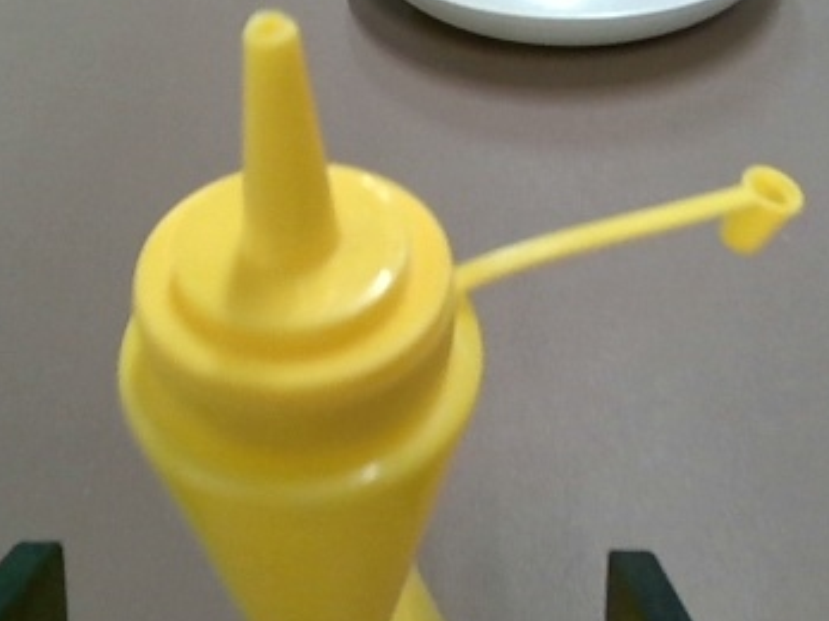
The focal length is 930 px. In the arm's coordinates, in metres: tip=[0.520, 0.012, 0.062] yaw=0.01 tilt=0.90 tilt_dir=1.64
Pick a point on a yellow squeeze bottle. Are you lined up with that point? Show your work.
Yellow squeeze bottle: at (299, 366)
Going straight down, the gripper lands at: (344, 569)
Error right in the picture ≈ 0.006 m, after correcting for the viewing angle (in raw pixels, the point is left of the landing spot)
Error up in the picture ≈ -0.015 m, after correcting for the viewing angle (in raw pixels, the point is above the landing spot)
Picture right, in the arm's axes = (cos(yaw), sin(yaw)) = (cos(0.01), sin(0.01)) = (1.000, 0.010)
Picture up, in the arm's axes = (-sin(yaw), cos(yaw)) = (-0.010, 1.000)
Move = error right · picture right + error up · picture up = 0.006 · (1.000, 0.010) + (-0.015) · (-0.010, 1.000) = (0.006, -0.015) m
Target = tip + move = (0.520, 0.012) + (0.006, -0.015) = (0.526, -0.003) m
Length of the move = √(0.006² + (-0.015)²) = 0.016 m
Lined up (within 0.02 m)? 0.016 < 0.02, so yes
